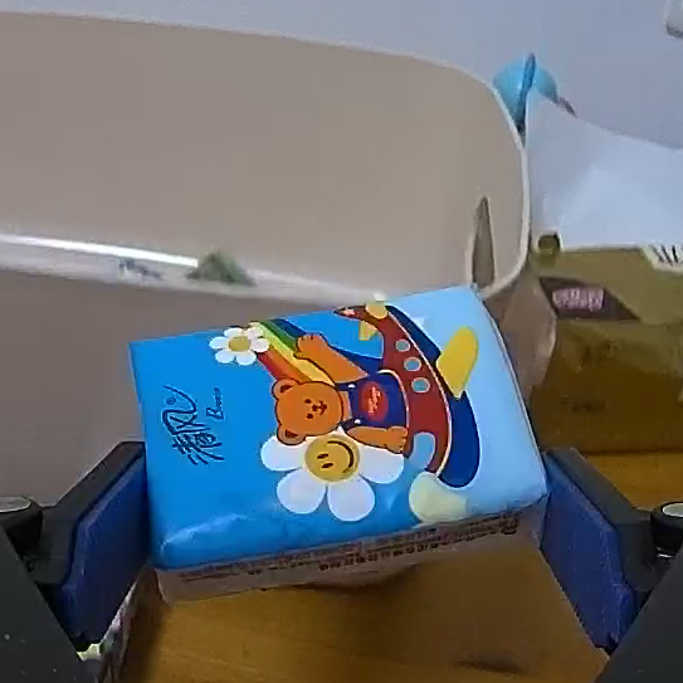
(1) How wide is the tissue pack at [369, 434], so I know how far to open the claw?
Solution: 0.05 m
